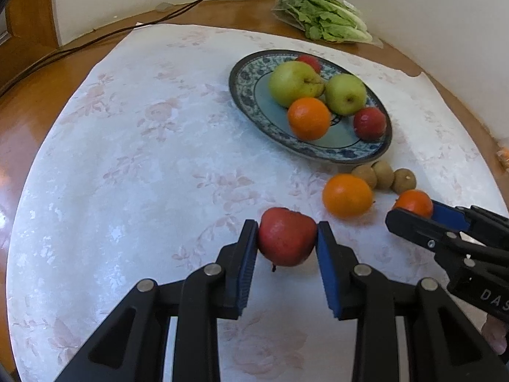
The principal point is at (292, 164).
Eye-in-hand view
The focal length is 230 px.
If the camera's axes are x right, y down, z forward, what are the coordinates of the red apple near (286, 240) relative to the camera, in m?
[0.001, 0.033, 0.103]
